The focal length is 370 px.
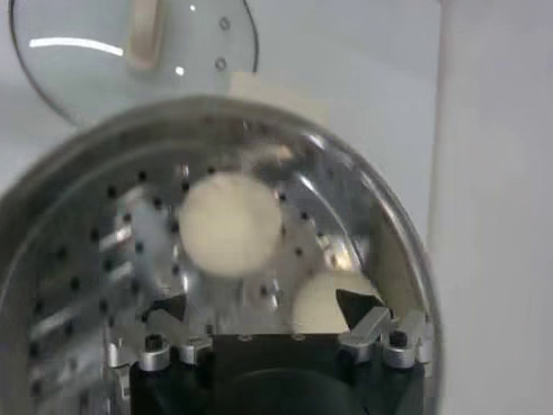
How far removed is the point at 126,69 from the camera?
425 mm

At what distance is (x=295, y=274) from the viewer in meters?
0.306

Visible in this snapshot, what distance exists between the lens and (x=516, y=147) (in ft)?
1.572

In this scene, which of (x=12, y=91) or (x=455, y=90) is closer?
(x=12, y=91)

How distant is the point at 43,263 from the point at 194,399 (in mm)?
171

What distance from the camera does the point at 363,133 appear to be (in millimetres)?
529

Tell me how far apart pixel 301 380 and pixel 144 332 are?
69 mm

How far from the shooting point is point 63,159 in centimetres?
19.2

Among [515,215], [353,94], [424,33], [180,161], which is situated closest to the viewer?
[180,161]

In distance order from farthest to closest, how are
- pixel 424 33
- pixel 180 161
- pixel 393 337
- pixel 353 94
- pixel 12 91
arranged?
pixel 424 33 > pixel 353 94 > pixel 12 91 > pixel 180 161 > pixel 393 337

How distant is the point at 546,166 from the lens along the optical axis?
0.442m

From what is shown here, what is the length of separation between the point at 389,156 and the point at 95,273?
42.4 centimetres

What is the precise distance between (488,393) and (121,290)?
16.37 inches

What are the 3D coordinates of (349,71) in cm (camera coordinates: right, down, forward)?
(10.2, -19.2, 53.8)

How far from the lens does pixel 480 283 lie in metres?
0.478

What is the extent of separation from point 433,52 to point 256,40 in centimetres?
29.2

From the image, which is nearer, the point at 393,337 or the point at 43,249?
the point at 393,337

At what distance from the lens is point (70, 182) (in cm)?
23.4

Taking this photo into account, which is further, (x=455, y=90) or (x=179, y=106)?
(x=455, y=90)

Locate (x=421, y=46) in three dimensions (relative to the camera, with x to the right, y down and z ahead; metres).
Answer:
(0.223, -0.248, 0.595)

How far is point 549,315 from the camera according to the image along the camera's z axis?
1.326ft

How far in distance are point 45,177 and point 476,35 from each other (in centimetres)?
60.8

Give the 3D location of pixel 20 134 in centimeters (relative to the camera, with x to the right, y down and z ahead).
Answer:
(-27.4, -7.8, 37.5)
